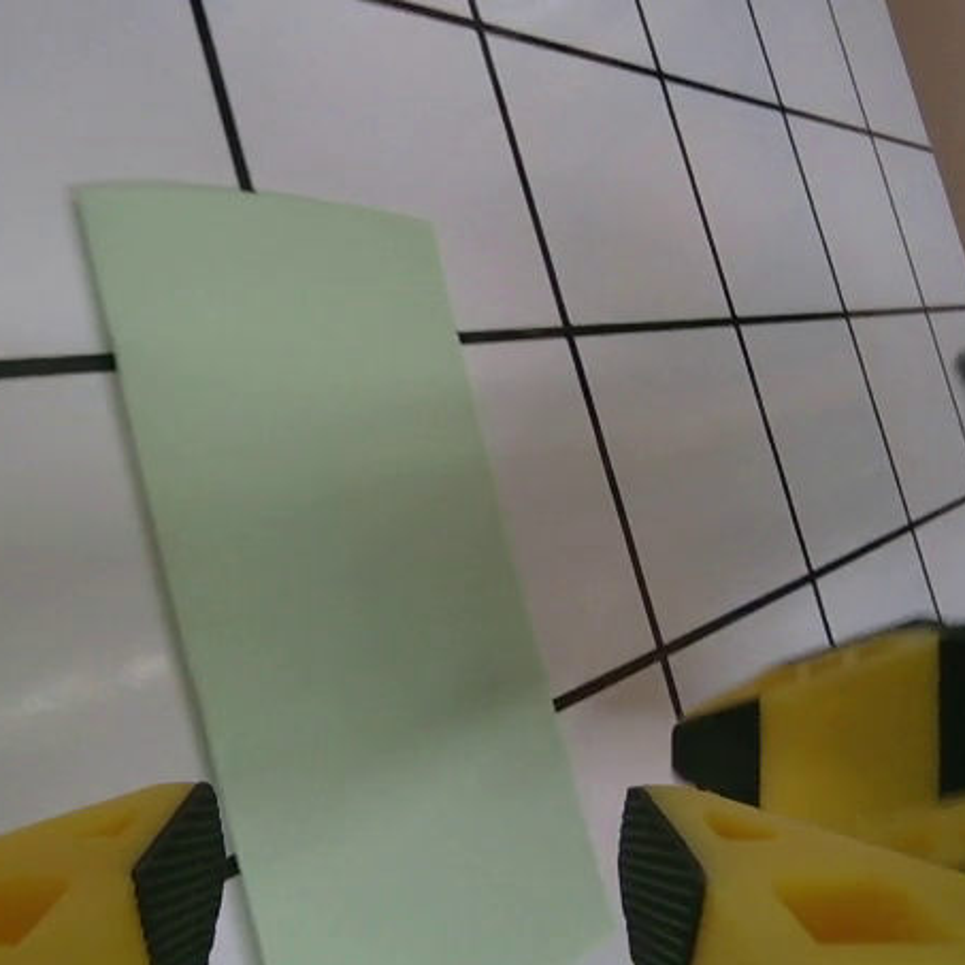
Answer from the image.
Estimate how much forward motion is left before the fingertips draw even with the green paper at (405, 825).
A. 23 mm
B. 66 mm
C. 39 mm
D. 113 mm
B. 66 mm
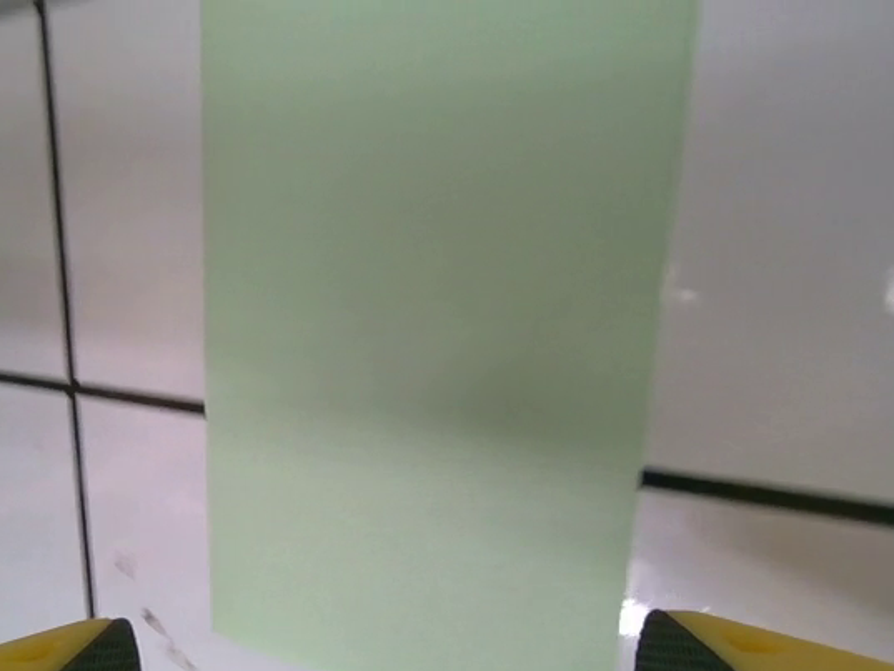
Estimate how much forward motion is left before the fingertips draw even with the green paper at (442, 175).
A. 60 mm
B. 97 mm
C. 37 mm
A. 60 mm
